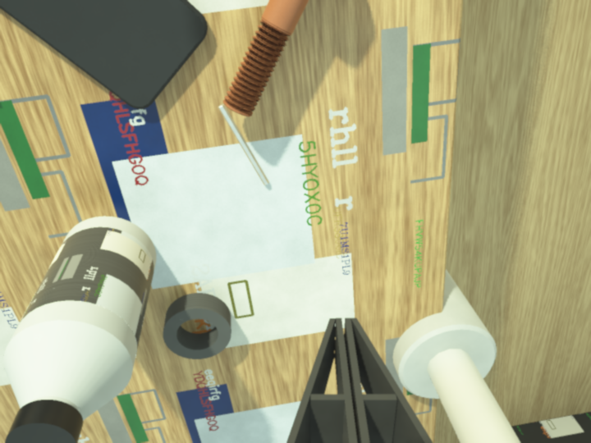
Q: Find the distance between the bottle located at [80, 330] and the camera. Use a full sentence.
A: Seen from the camera, the bottle located at [80, 330] lies at a depth of 24.7 cm.
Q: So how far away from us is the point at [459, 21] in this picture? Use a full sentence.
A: The distance between the camera and the point at [459, 21] comes out to 30.6 cm.
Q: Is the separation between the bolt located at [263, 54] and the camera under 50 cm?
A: Yep.
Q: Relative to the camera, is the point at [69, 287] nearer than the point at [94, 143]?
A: Yep.
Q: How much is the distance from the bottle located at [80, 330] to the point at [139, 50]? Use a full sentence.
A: The segment joining the bottle located at [80, 330] and the point at [139, 50] has a length of 16.0 cm.
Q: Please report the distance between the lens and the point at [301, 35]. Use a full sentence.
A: Looking through the camera, the point at [301, 35] is about 29.8 cm away.
